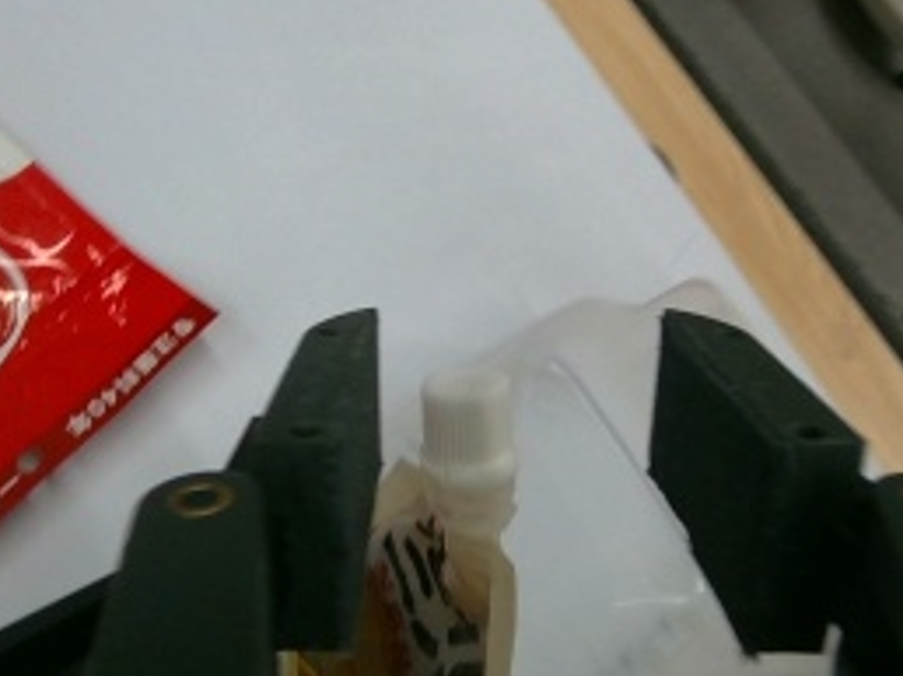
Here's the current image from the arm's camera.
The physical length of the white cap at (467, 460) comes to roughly 1.2 inches.
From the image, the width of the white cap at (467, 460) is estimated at 0.6 inches.
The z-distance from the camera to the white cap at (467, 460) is 5.4 inches.
